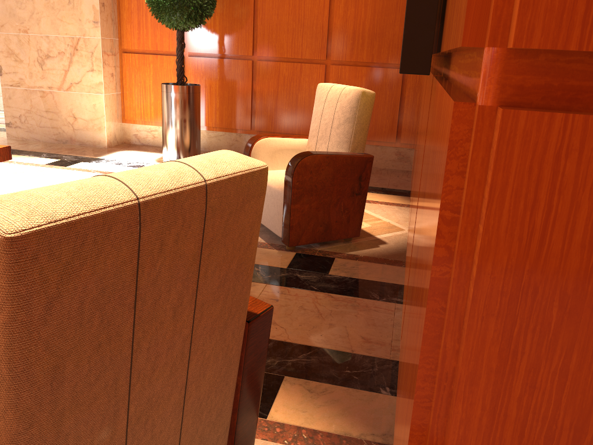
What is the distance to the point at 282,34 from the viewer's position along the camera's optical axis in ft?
17.6

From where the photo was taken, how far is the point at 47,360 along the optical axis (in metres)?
0.69

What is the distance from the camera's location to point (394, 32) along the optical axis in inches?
202

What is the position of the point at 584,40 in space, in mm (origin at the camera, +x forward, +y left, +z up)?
(408, -229, 128)

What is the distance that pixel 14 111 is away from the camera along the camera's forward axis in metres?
5.98

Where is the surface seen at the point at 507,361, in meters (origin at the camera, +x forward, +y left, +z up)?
(0.49, -0.20, -0.15)

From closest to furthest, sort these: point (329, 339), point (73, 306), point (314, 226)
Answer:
point (73, 306) < point (329, 339) < point (314, 226)

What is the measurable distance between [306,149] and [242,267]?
2.64 metres

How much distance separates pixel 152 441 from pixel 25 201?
22.1 inches

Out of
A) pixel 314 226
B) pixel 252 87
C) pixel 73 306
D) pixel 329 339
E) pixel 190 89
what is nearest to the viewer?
pixel 73 306

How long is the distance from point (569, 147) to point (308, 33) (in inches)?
204

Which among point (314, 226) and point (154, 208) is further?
point (314, 226)

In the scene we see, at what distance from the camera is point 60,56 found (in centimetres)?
566

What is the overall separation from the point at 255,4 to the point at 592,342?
17.8 ft

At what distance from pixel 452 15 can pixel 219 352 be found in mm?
785

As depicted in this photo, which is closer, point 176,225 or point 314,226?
point 176,225

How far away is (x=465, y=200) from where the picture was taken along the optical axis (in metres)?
0.49

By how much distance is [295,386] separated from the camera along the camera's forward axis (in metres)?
1.86

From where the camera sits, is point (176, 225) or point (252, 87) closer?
point (176, 225)

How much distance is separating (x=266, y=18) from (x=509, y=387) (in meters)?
5.33

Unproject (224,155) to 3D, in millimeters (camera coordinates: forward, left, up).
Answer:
(976, 137, 88)

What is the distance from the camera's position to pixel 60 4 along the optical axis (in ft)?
18.1

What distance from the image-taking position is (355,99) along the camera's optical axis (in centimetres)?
314
